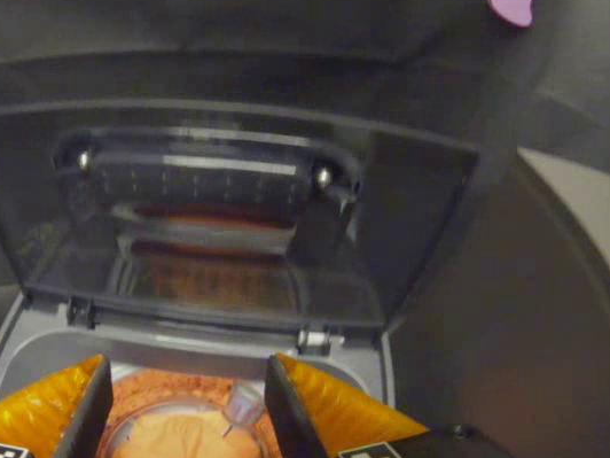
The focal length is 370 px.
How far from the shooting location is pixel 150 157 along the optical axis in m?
0.207

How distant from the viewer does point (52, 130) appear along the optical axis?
7.24 inches

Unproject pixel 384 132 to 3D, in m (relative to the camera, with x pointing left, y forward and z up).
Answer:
(-0.052, 0.217, 0.066)

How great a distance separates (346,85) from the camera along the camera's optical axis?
49.5cm

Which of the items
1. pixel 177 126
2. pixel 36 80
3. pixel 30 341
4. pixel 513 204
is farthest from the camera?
pixel 36 80

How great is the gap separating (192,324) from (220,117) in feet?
0.706

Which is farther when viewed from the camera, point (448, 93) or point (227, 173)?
point (448, 93)

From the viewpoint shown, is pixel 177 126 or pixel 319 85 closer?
pixel 177 126

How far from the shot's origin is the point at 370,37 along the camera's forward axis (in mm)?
445

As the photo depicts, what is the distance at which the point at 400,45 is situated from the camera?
0.461 meters

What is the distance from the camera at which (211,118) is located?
0.200 metres

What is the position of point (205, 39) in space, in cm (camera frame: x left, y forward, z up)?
(11.0, 40.2, 27.8)

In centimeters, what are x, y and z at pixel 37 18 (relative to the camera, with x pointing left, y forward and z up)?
(32.1, 30.7, 32.2)

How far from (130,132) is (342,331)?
0.268m

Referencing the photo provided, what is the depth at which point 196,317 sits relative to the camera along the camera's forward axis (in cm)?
31.2

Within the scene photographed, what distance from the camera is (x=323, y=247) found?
0.901ft

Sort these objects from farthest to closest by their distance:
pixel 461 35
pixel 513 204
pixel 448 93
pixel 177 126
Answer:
pixel 448 93
pixel 461 35
pixel 513 204
pixel 177 126

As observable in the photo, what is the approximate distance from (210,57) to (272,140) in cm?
30.0

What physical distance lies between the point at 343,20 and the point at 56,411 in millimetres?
528

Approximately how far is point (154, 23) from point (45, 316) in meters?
0.413

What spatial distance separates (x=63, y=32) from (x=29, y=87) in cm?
11.3

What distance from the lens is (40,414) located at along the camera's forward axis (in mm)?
77

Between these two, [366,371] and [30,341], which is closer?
[30,341]
